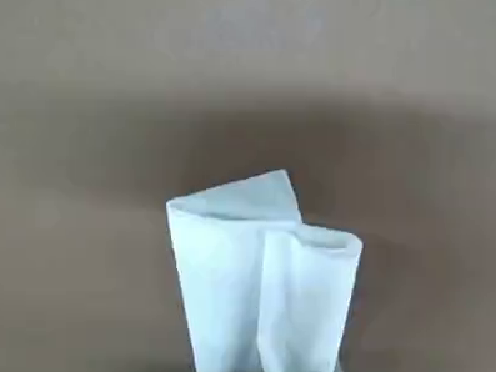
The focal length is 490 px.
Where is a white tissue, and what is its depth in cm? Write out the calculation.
Position in the image: (265, 279)
Endpoints: (189, 329), (348, 302)
Size in the image = sqrt((348 - 189)^2 + (329 - 302)^2) = 161 px
Real size ≈ 5.1 cm
Depth = focal length * real size / size in the image = 490 * 5.1 / 161 = 15.5 cm
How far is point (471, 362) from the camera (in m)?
0.170
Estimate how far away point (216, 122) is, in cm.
14.3
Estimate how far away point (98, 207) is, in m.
0.152
